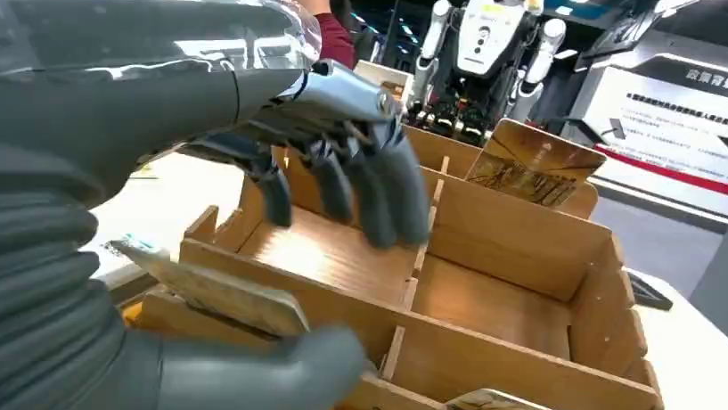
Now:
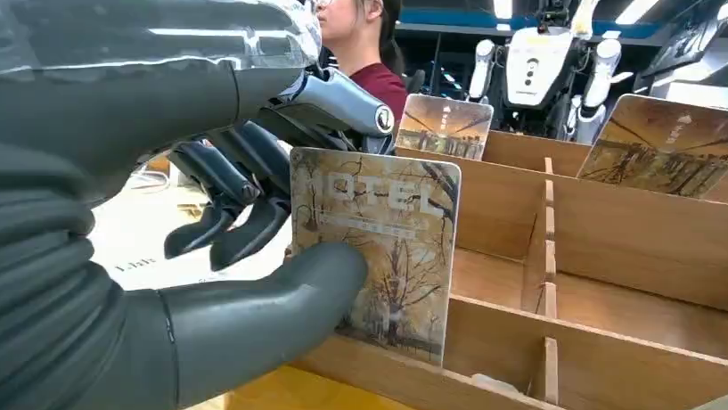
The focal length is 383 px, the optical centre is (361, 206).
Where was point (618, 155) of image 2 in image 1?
[497, 166]
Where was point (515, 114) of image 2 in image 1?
[462, 80]
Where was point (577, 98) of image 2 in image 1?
[523, 71]
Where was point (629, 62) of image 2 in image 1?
[577, 39]
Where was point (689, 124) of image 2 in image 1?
[549, 150]
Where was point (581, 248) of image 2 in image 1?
[460, 240]
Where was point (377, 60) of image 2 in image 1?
[327, 9]
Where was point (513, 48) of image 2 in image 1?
[469, 13]
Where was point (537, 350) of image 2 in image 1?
[390, 333]
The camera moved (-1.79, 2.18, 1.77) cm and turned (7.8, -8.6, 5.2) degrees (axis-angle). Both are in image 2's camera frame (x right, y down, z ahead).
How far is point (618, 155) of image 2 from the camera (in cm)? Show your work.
Match in image 1: (497, 166)
Lens distortion: small
With the camera's turn undone = (497, 166) rotated by (-7.8, 8.6, -5.2) degrees = (562, 202)
Disparity in x = 562 − 618 = -56 px
Pixels from centre = 562 − 361 = 201 px
Depth = (focal length × move right − pixels from centre × move ahead) / disparity = (383 × (-1.79) − 201 × 1.77) / (-56) = (-685.57 − 355.77) / (-56) = -1041.34 / (-56) = 18.6 cm
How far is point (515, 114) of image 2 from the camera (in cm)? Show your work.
Match in image 1: (462, 80)
Lens distortion: small
With the camera's turn undone = (462, 80) rotated by (-7.8, 8.6, -5.2) degrees = (511, 120)
Disparity in y = 120 − 114 = 6 px, too small to triangulate
Estimated depth ≈ 186.7 cm
